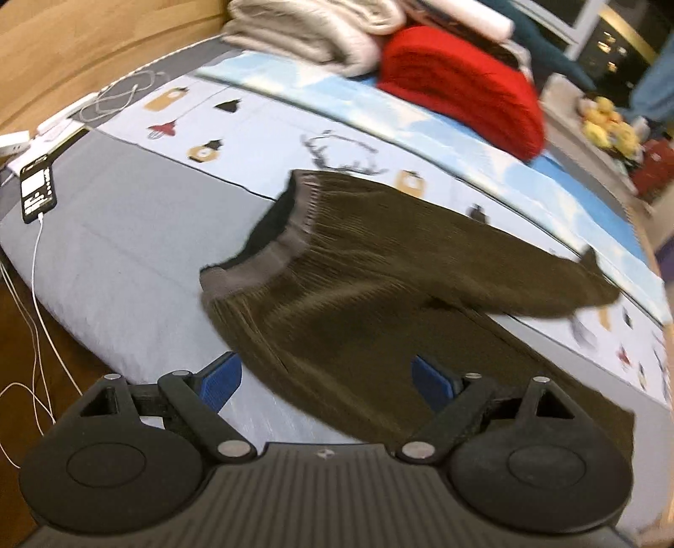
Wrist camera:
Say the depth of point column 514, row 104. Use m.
0.707
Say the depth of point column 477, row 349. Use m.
0.452
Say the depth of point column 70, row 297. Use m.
0.345
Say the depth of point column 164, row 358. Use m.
0.351
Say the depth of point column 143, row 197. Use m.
0.462
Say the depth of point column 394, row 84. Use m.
0.832
